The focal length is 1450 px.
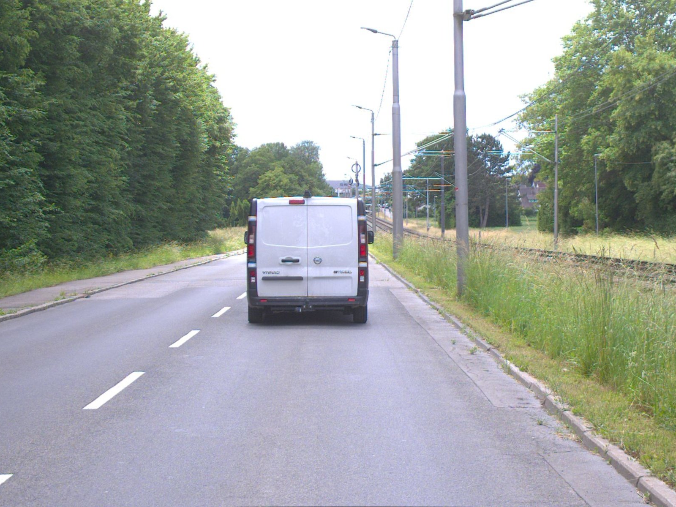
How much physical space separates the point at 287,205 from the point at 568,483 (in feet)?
41.9

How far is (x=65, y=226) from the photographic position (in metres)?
50.7

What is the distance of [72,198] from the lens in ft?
165

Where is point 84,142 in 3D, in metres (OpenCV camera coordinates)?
(-8.67, -3.79, 49.60)

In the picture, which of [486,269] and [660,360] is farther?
[486,269]

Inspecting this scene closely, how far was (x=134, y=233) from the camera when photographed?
2666 inches

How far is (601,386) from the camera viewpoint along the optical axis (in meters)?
12.8

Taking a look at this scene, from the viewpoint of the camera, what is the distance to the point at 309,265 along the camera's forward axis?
2093 centimetres

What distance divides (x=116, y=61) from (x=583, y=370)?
1890 inches

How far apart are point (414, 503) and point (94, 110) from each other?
46068 millimetres

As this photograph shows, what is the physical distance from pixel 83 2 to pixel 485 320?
2872cm

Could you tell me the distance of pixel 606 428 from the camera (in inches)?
405

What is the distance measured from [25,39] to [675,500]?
1481 inches

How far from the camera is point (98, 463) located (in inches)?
363

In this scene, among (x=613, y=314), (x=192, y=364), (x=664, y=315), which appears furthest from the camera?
(x=192, y=364)

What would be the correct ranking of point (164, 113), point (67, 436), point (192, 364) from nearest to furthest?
point (67, 436) → point (192, 364) → point (164, 113)

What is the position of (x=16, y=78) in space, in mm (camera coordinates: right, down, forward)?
(-9519, -5144, 42873)

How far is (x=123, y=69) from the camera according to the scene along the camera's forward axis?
58.5 metres

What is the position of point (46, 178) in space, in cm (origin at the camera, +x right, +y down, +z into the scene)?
(-871, -223, 4326)

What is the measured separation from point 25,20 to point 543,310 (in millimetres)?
26188

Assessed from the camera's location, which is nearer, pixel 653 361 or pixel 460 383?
pixel 653 361

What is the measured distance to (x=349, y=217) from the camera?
68.9 ft

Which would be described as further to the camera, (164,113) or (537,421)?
(164,113)
